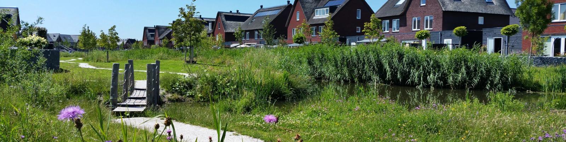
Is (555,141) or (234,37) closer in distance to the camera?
(555,141)

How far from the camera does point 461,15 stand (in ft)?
115

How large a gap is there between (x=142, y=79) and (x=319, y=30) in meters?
34.2

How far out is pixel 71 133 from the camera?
443 centimetres

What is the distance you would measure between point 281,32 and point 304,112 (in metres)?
47.8

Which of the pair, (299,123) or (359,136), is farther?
(299,123)

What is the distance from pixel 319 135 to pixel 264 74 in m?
5.61

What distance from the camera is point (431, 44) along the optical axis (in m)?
18.0

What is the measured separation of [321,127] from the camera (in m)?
7.03

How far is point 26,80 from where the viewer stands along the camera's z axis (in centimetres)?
738

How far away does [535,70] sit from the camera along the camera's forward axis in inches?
587

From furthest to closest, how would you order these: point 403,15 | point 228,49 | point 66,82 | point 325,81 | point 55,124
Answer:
1. point 403,15
2. point 228,49
3. point 325,81
4. point 66,82
5. point 55,124

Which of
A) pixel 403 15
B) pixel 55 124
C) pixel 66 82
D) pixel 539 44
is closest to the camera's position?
pixel 55 124

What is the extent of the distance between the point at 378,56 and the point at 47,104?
1209 centimetres

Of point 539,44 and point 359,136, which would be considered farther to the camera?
point 539,44

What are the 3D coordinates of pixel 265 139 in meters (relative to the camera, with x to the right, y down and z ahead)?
(-0.24, 0.94, 5.96)

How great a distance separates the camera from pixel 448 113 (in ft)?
22.2

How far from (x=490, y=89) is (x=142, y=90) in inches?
425

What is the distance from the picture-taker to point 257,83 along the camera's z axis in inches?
409

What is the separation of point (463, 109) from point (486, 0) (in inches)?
1274

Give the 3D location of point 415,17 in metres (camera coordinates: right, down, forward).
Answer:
(11.19, -4.53, 36.78)

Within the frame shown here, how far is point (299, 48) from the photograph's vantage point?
68.8 feet

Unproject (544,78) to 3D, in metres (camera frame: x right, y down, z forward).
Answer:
(8.62, 0.25, 14.35)
